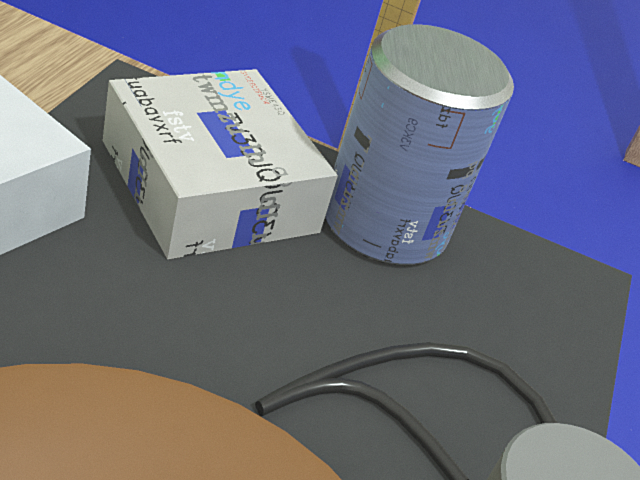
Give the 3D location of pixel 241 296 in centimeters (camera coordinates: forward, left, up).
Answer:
(46.7, 3.9, -2.8)

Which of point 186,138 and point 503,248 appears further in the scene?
point 503,248

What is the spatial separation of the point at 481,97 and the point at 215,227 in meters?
0.145

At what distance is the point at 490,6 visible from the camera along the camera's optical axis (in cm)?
267.1

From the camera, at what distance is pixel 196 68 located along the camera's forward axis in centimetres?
206.1

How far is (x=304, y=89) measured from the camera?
210.1cm

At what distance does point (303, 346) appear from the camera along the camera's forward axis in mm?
451

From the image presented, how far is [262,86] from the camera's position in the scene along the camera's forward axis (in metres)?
0.538

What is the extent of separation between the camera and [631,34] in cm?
275.7

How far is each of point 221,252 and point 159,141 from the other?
65 millimetres

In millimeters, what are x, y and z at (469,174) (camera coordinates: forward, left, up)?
(480, -76, 33)

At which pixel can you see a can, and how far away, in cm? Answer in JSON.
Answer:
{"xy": [415, 142], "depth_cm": 45.7}

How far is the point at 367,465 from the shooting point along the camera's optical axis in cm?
40.7

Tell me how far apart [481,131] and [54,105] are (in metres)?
0.251

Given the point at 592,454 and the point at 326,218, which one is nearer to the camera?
the point at 592,454

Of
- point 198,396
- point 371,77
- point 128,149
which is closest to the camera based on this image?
point 198,396

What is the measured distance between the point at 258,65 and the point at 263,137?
1.670m

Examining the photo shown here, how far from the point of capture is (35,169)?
1.420 ft
